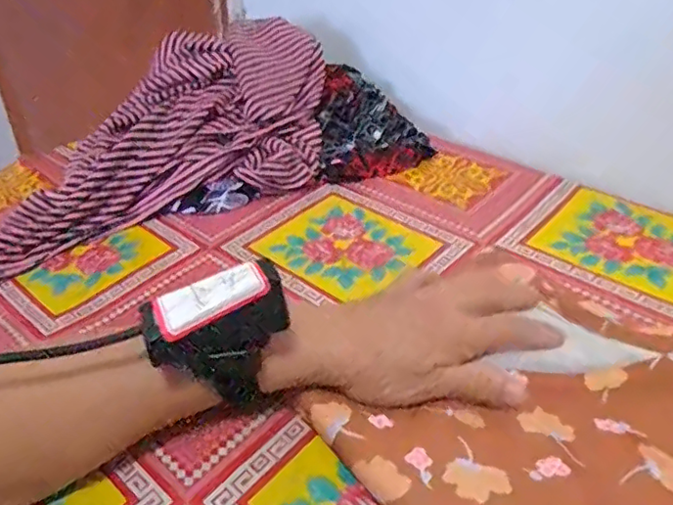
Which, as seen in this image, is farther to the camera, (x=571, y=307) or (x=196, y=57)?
(x=196, y=57)

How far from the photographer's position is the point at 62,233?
45.4cm

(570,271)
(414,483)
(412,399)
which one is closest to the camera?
(414,483)

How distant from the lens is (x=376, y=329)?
32.0 cm

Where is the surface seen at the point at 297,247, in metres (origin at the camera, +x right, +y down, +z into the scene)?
(-0.032, -0.005, 0.463)

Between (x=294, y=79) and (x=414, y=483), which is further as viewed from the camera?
(x=294, y=79)

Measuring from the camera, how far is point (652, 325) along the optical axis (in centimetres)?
37.8

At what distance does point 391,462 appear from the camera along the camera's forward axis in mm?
290

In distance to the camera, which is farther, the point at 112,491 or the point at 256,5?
the point at 256,5

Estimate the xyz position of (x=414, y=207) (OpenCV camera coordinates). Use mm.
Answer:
(66, -39, 516)

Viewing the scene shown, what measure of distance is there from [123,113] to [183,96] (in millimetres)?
60

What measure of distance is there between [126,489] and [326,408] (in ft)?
0.374

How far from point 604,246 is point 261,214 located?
10.73 inches

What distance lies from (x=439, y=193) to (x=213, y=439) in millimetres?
310

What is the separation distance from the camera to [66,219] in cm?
45.7

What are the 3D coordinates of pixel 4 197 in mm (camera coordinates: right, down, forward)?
(-323, -54, 524)

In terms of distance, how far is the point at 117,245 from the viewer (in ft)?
1.509

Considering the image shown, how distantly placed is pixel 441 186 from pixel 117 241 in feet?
0.958

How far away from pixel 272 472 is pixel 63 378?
120 millimetres

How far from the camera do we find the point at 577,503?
0.922 feet

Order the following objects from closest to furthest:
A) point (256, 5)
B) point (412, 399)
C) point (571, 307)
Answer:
point (412, 399) → point (571, 307) → point (256, 5)

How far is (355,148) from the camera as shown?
1.834 ft

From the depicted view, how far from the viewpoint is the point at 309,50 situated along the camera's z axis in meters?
0.586
